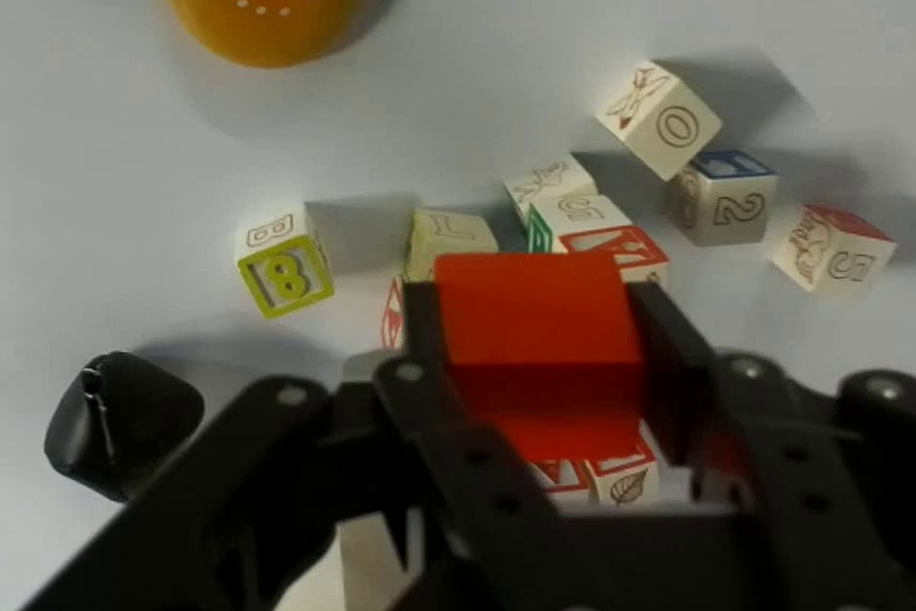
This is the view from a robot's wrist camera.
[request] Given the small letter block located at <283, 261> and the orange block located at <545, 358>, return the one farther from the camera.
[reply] the small letter block
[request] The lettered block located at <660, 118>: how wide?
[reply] 3.9 centimetres
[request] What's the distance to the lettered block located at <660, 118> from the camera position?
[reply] 30.2 centimetres
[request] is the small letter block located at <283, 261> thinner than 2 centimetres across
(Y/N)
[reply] N
